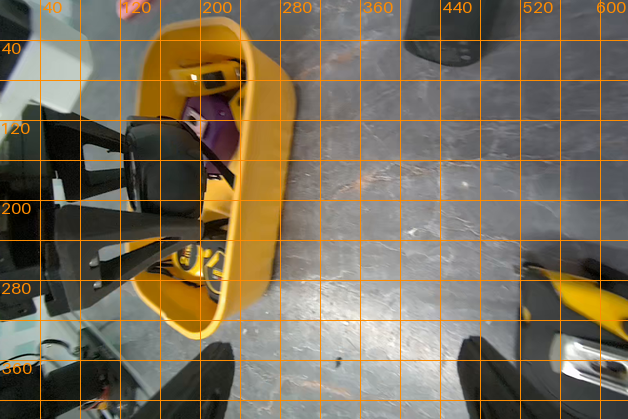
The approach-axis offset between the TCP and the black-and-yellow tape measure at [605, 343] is 1.0 in.
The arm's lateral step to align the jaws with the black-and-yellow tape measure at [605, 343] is 4.8 in to the right.
